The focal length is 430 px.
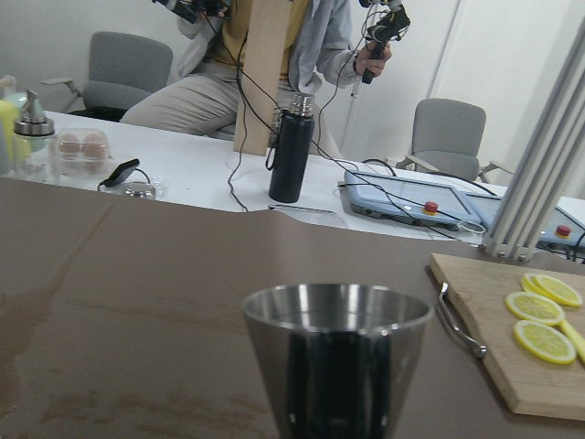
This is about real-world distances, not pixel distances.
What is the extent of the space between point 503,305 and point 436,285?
0.077 metres

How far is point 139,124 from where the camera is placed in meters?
1.274

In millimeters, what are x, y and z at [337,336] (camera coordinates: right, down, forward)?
(18, 45, 168)

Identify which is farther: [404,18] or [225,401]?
[404,18]

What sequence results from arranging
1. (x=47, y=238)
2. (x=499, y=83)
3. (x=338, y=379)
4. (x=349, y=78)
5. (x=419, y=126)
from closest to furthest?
(x=338, y=379)
(x=47, y=238)
(x=349, y=78)
(x=419, y=126)
(x=499, y=83)

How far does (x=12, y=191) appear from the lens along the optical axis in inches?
21.18

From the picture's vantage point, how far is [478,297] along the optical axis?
1.583ft

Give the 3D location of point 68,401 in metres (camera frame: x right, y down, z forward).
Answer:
(-0.155, 0.124, 0.293)

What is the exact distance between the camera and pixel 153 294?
1.351 ft

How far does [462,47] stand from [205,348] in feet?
8.222

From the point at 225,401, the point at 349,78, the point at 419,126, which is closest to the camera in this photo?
the point at 225,401

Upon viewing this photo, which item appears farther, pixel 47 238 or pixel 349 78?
pixel 349 78

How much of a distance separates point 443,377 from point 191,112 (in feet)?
3.957

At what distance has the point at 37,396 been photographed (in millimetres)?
292

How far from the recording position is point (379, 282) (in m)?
0.507

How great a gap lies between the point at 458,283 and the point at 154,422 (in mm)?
367

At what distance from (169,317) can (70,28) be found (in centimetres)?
230.3

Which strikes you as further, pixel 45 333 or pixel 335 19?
pixel 335 19

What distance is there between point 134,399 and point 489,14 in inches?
104.18

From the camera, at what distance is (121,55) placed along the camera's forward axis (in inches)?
83.83

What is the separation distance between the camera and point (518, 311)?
461 mm

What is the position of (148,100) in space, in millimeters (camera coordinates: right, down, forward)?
(-449, -378, 1321)

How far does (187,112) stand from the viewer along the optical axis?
53.91 inches
